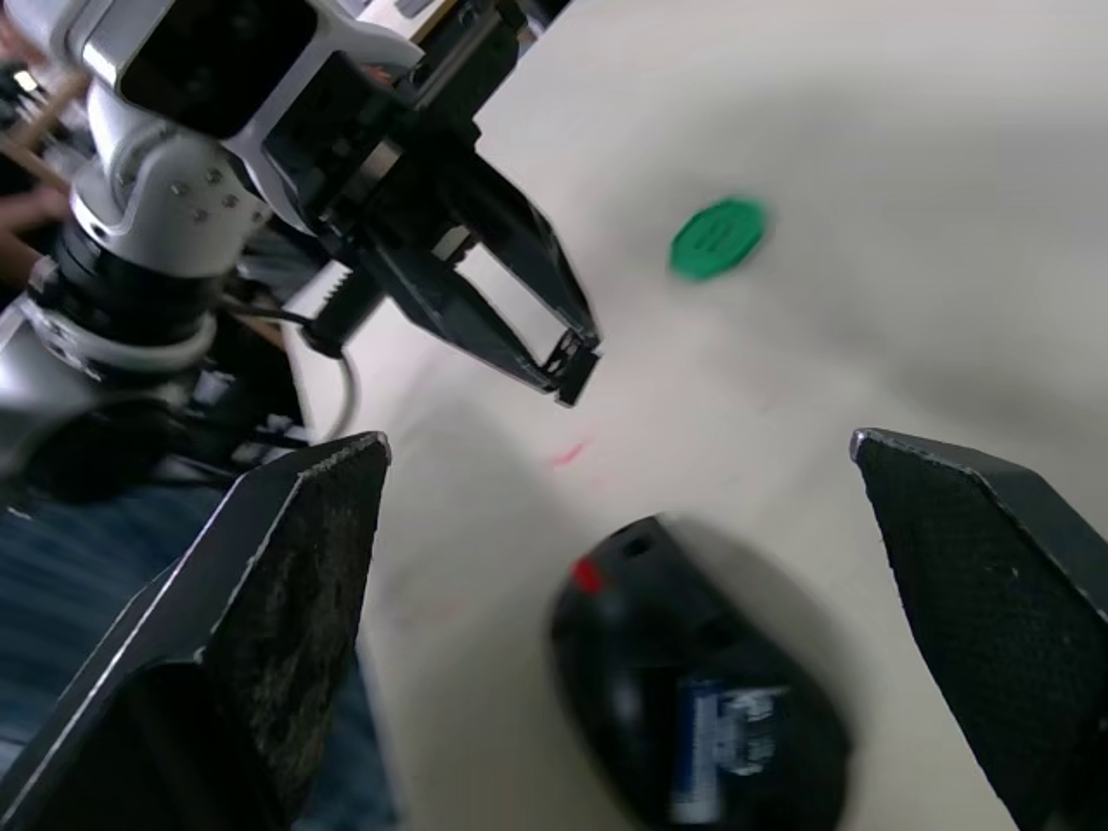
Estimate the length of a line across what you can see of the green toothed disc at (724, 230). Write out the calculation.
Physical span ≈ 4.7 cm
Edge pixels: (680, 275), (756, 199)
Span in pixels = √((756 − 680)² + (275 − 199)²) = 107 px
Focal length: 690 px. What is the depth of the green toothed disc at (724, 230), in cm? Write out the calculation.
Depth = focal length × physical span ÷ span in pixels = 690 × 4.7 ÷ 107 = 30.3 cm
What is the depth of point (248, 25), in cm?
15.8
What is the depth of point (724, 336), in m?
0.28
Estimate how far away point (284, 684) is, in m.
0.07
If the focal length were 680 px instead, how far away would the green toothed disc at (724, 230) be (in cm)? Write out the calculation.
Depth = focal length × physical span ÷ span in pixels = 680 × 4.7 ÷ 107 = 29.9 cm
